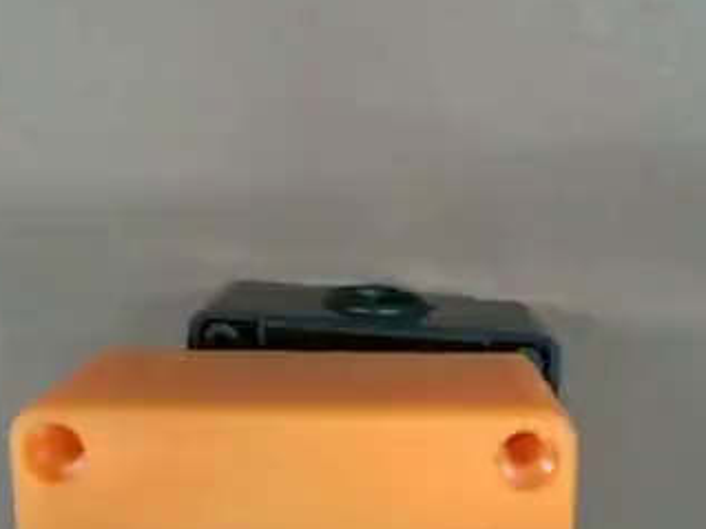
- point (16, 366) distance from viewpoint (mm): 195
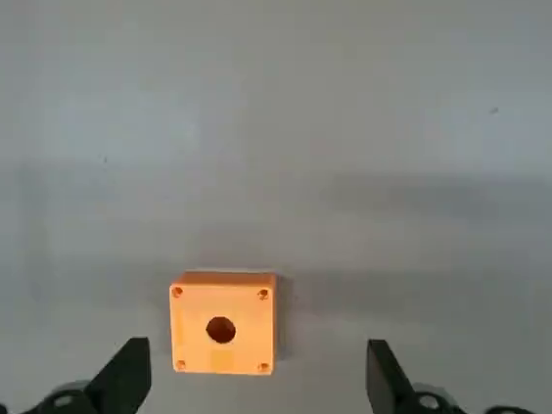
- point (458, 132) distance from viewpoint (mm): 280
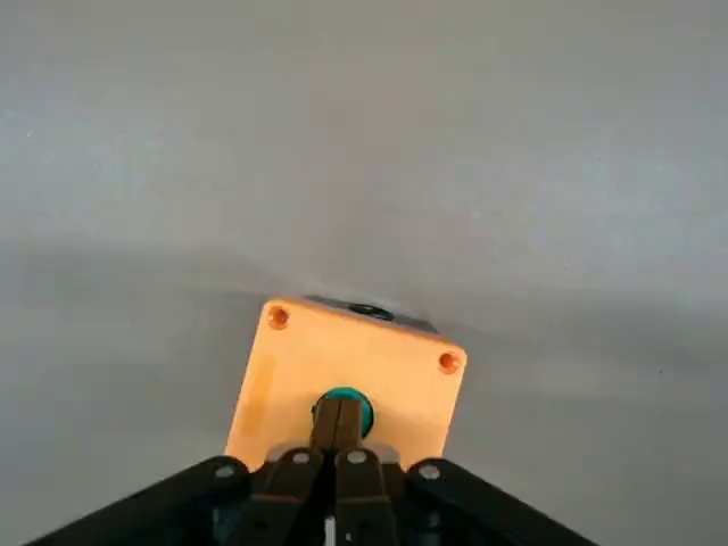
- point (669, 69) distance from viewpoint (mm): 224
